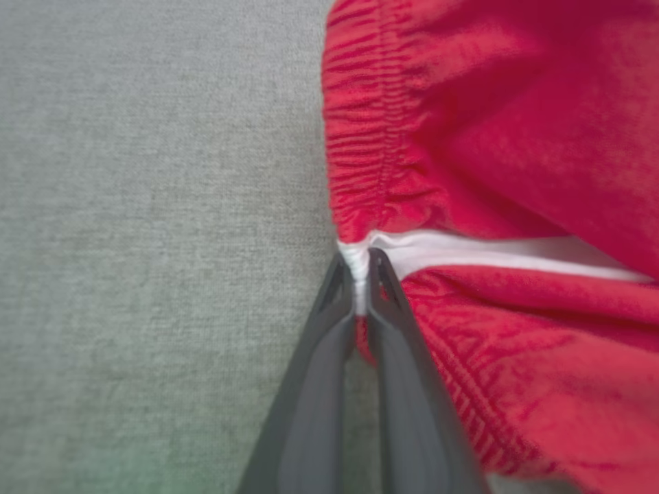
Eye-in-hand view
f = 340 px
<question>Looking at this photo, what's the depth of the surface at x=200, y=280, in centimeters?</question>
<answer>9.7 cm</answer>
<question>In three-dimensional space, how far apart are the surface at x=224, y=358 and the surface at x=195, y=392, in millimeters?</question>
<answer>10 mm</answer>
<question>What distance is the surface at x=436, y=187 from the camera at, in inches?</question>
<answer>3.6 in</answer>
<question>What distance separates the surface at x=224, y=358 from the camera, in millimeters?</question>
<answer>88 mm</answer>
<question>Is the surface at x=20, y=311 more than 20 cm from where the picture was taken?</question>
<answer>no</answer>
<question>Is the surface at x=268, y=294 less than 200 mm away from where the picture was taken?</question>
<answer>yes</answer>
